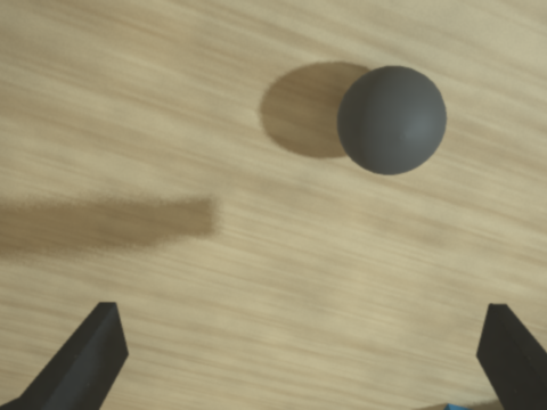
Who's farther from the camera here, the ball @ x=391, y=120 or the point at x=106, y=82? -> The point at x=106, y=82.
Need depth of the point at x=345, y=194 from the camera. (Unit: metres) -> Approx. 0.191 metres.
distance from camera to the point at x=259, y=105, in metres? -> Approx. 0.175 metres.
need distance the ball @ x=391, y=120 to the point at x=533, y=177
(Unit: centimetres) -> Approx. 10.0 centimetres.
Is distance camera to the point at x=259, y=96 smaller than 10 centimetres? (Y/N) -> N.
